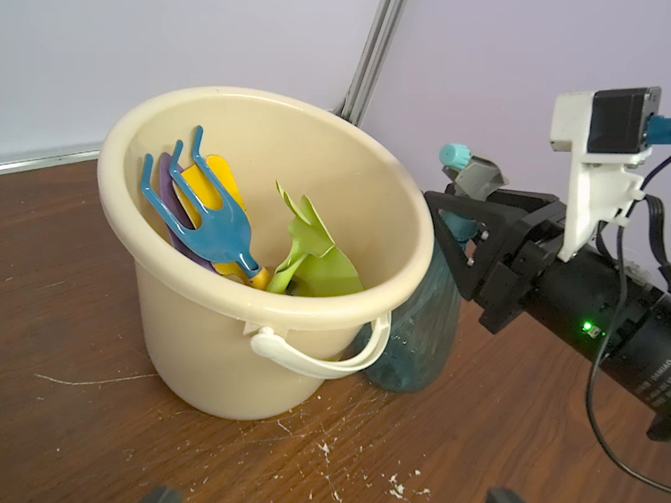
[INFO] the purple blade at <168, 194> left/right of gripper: Left.
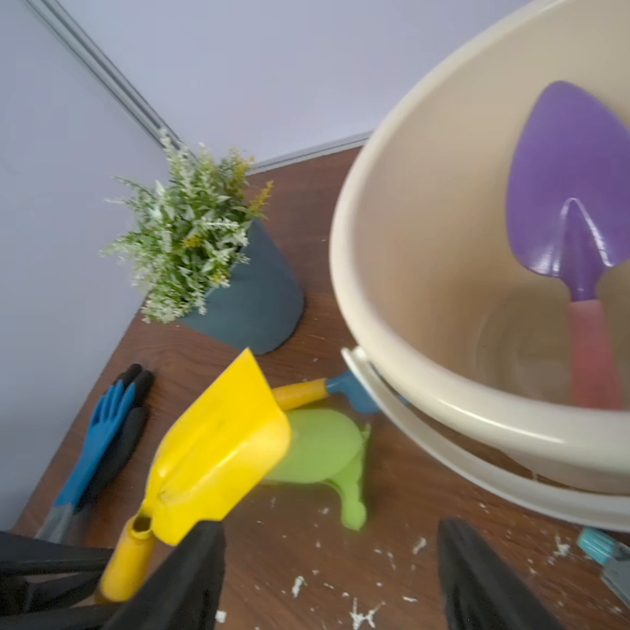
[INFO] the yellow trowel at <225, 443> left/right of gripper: Left.
